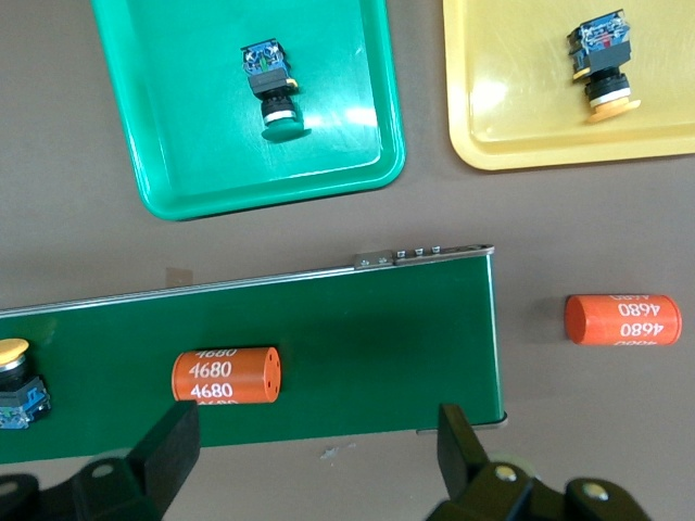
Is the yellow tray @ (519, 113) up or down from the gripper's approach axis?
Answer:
Go up.
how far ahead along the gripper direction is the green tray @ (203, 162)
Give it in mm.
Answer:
The green tray @ (203, 162): 265 millimeters.
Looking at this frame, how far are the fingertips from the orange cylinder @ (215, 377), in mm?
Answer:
Around 216 millimeters to the orange cylinder @ (215, 377).
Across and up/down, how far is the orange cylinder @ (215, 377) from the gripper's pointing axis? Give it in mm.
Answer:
Go 100 millimeters left and 58 millimeters down.
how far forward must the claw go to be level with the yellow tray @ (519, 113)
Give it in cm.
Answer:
That'd be 23.2 centimeters.
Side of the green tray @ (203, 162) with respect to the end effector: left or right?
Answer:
Left!
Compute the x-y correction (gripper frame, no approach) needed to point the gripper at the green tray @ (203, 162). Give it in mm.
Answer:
It's 131 millimeters left and 129 millimeters up.
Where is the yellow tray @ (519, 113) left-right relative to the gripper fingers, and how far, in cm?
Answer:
Roughly 16.6 centimeters right.
